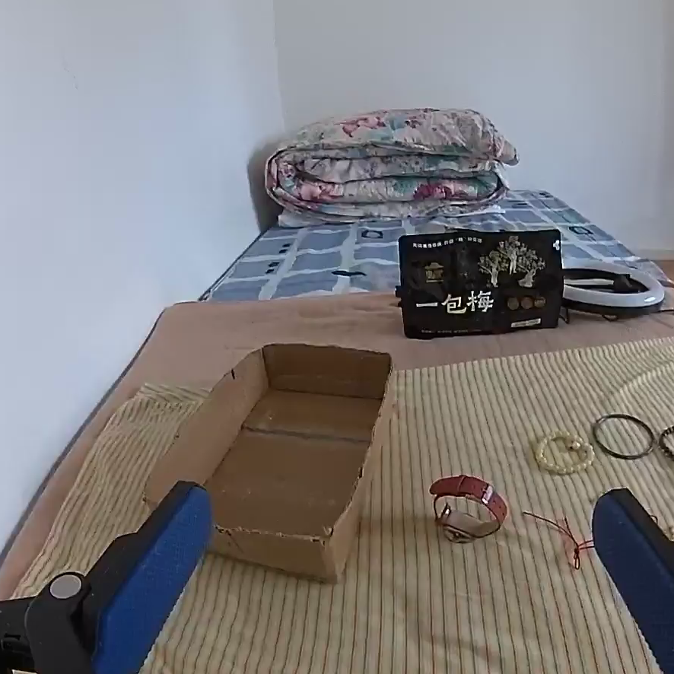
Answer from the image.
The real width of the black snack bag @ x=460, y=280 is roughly 0.15 metres.
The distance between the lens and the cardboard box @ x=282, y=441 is 0.46 metres.
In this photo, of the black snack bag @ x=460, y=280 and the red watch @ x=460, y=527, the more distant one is the black snack bag.
